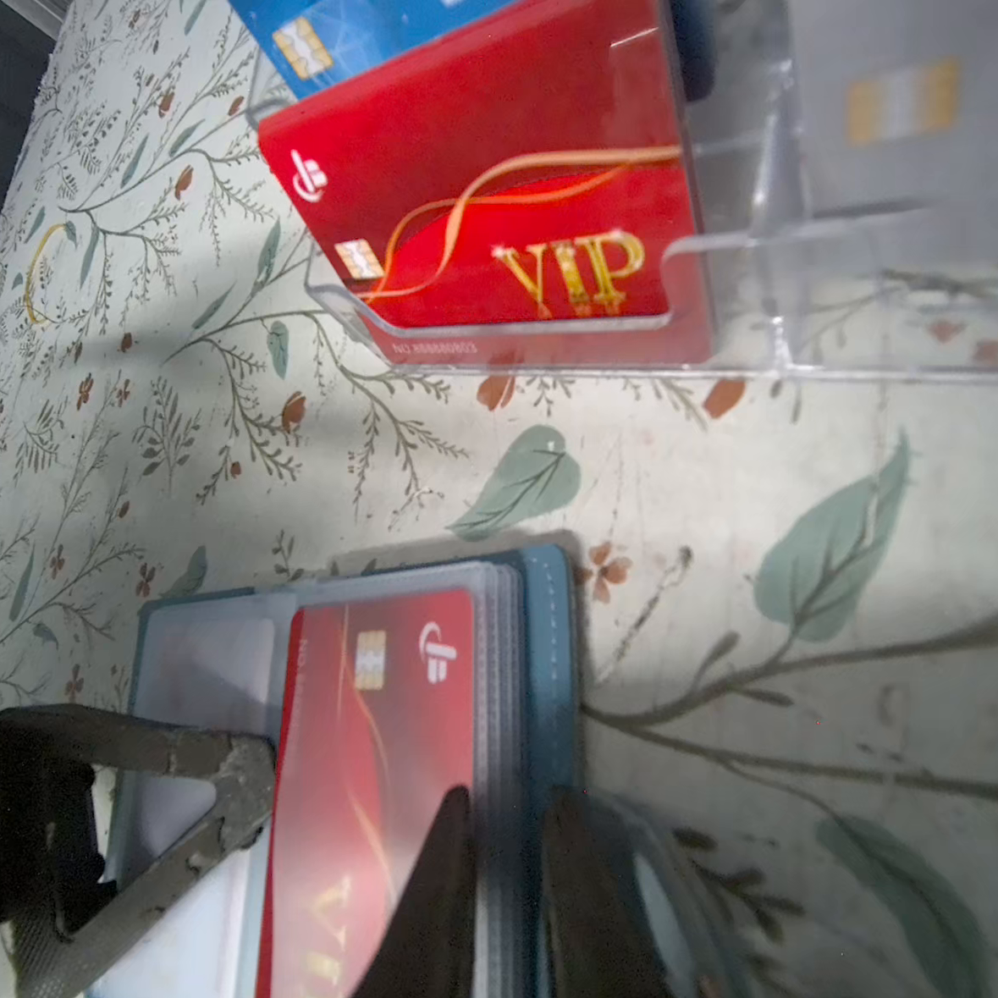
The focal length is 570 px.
<question>Along the horizontal axis, does the gripper sit right of the red credit card located at 372,756? (Y/N)</question>
<answer>Y</answer>
<question>The slate-blue card holder located at 548,633 stays where it is. Does the red credit card located at 372,756 need to be moved left or right to reach it?</question>
<answer>Right</answer>
